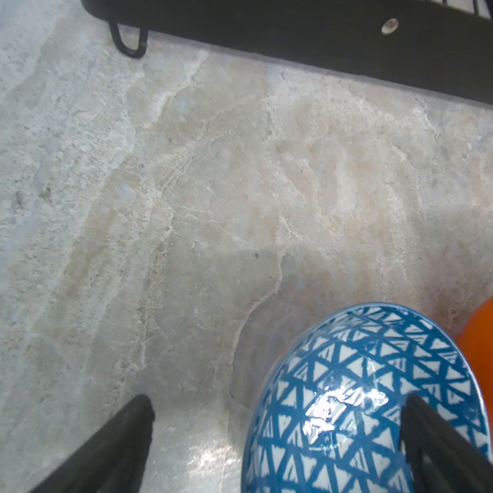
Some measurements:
Operator: Which way should the camera pan to bring the blue bowl seen at (377, 354) to the centre of the view, left or right?
Robot: Right.
Operator: If the robot turns its camera a little to the right, does the blue bowl seen at (377, 354) move toward the middle of the view?
Robot: Yes.
